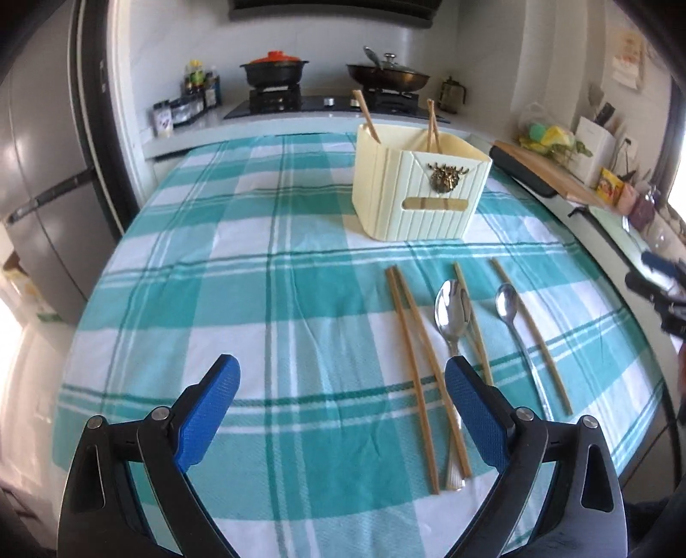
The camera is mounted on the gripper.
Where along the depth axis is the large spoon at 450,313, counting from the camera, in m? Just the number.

0.243

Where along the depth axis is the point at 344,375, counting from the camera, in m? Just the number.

0.210

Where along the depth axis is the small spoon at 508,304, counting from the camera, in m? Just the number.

0.254

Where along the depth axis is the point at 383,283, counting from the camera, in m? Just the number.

0.284

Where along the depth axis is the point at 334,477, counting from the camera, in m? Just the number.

0.151

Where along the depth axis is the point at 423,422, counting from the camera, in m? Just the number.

0.182

